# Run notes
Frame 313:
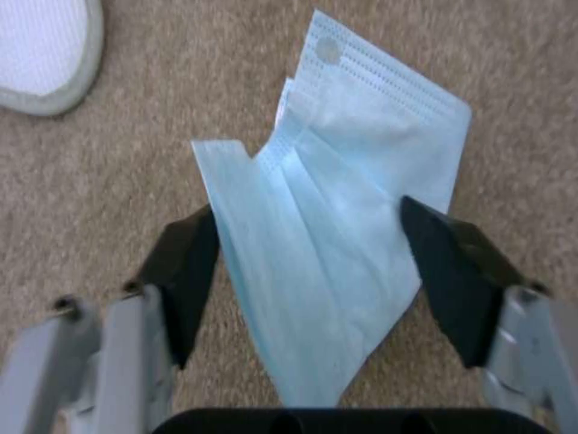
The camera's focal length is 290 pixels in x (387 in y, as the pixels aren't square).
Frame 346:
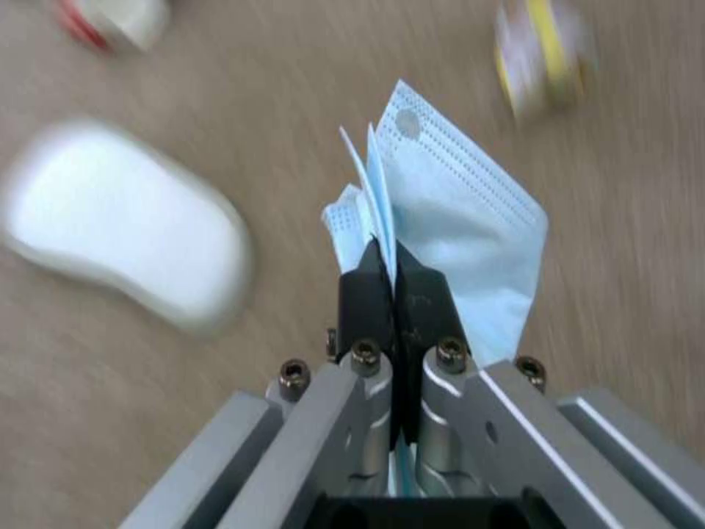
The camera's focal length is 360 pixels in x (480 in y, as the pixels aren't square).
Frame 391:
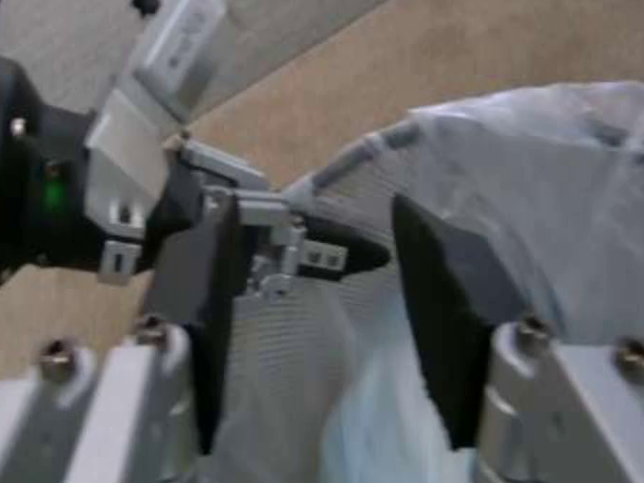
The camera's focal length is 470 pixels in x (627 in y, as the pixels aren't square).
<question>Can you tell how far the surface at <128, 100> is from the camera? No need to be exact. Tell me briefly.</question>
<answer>Its depth is about 0.15 m.</answer>
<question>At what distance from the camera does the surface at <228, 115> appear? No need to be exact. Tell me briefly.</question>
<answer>Looks like 0.87 m.</answer>
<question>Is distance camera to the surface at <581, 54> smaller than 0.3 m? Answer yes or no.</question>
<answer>no</answer>
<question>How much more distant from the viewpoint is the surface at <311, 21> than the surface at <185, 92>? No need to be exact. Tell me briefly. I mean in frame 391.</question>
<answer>Roughly 0.77 m.</answer>
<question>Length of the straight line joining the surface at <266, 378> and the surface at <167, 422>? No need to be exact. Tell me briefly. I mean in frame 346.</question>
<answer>Looks like 0.08 m.</answer>
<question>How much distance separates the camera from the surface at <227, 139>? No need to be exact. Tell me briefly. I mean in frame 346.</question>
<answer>Estimated at 0.35 m.</answer>
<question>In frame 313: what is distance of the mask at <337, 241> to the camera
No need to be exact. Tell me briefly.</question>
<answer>0.13 m, roughly.</answer>
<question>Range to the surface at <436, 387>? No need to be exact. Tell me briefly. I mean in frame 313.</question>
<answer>Close to 0.11 m.</answer>
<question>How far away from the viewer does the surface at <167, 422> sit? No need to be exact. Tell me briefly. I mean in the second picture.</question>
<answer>About 0.25 m.</answer>
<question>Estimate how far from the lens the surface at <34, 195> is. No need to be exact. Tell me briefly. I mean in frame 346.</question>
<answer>Roughly 0.33 m from the viewpoint.</answer>
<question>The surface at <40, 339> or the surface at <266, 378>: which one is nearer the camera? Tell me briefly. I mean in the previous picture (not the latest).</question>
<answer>That would be the surface at <266, 378>.</answer>
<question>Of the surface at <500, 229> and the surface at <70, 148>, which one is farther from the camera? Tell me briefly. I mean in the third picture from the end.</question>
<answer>The surface at <70, 148> is deeper.</answer>
